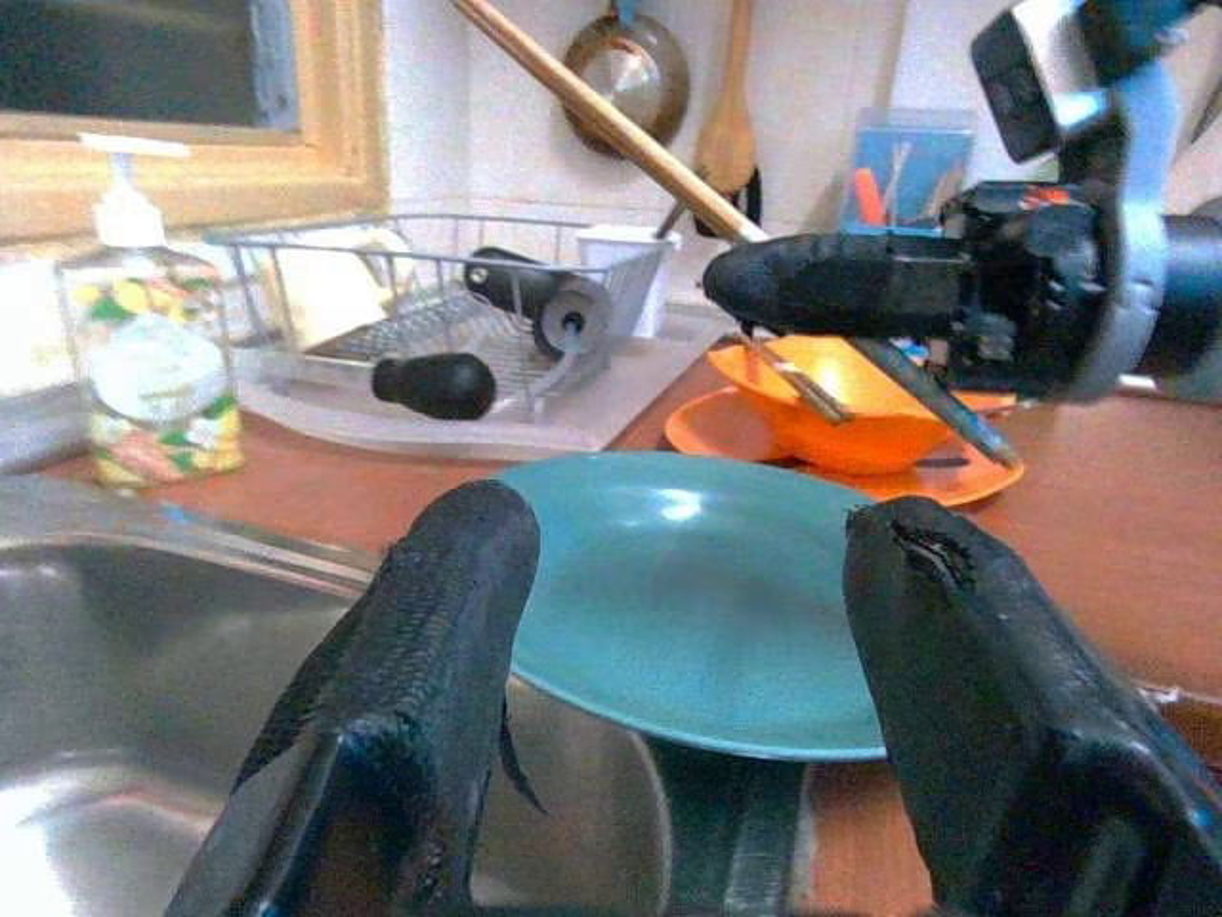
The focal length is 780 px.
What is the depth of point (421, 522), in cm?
9.2
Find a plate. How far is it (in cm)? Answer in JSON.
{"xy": [684, 619], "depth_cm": 31.7}
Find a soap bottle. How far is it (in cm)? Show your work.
Pixel: (142, 300)
Edge pixels: (116, 139), (170, 482)
Size in the image = √((170 - 116)² + (482 - 139)²) = 347 px
Real size ≈ 17.9 cm
Distance from the camera = focal length · real size / size in the image = 780 · 17.9 / 347 = 40.2 cm
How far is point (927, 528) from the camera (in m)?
0.087
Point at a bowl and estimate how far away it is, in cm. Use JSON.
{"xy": [892, 428], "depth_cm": 45.4}
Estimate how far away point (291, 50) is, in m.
0.701
